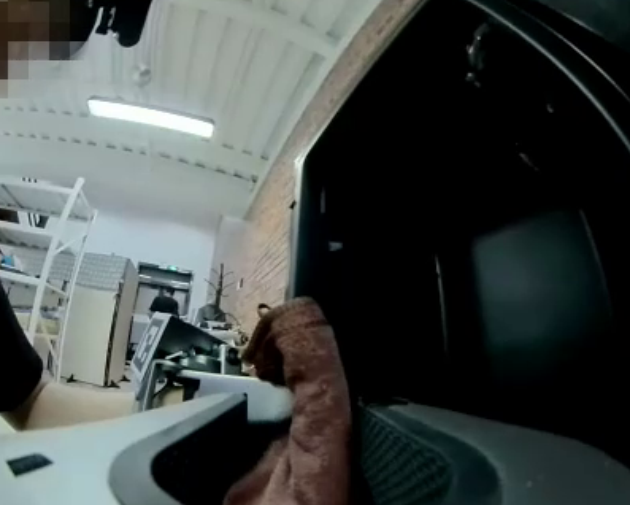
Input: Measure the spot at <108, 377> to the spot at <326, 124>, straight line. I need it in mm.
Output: 3602 millimeters
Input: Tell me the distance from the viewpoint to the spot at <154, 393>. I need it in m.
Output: 0.147 meters
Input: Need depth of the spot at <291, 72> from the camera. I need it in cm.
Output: 182.0 centimeters
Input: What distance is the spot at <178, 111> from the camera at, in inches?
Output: 67.0 inches
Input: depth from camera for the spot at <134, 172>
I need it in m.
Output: 2.522 meters
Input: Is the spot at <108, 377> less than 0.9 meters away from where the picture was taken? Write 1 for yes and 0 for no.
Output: 0
